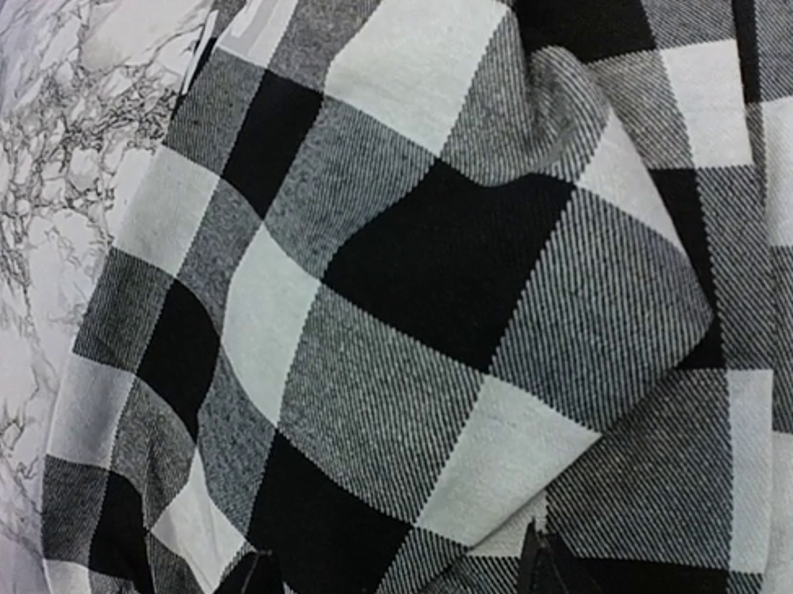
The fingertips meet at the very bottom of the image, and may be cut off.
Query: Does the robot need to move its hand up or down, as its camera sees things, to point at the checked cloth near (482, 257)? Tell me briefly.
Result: Should be up.
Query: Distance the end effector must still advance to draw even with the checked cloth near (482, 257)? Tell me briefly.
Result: Roughly 3.1 cm ahead of the tips.
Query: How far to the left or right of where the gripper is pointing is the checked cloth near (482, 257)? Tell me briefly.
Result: For the checked cloth near (482, 257): 1.7 cm right.
